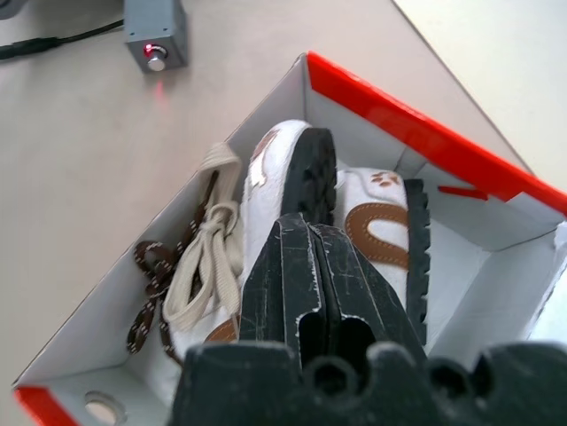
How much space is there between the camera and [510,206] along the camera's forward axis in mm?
165

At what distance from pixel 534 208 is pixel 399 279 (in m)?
0.071

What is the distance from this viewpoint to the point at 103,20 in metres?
0.301

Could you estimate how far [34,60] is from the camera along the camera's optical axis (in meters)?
0.292

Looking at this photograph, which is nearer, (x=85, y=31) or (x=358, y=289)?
(x=358, y=289)

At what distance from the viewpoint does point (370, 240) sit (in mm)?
155

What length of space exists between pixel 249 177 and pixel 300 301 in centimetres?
8.8

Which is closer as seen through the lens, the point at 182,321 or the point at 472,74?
the point at 182,321

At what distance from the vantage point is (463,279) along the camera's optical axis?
20.9 cm

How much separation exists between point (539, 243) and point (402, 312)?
14.5cm

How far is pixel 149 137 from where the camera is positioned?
0.262 metres

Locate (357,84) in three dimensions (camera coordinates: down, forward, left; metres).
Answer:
(-0.060, 0.165, -0.036)

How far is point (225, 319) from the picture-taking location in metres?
0.158

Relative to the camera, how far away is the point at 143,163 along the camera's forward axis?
0.256 metres

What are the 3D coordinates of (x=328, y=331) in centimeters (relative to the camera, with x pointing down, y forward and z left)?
(2.1, 6.2, -0.9)

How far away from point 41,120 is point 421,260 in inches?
11.50

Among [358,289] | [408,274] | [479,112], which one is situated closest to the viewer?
[358,289]

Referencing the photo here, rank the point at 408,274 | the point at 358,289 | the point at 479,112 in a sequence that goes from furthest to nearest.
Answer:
the point at 479,112 → the point at 408,274 → the point at 358,289

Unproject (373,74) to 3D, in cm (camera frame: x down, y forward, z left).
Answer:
(-10.5, 26.6, -7.1)

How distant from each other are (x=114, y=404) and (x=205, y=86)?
0.723 feet

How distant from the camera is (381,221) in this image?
0.520 ft

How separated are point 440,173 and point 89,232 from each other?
0.227m
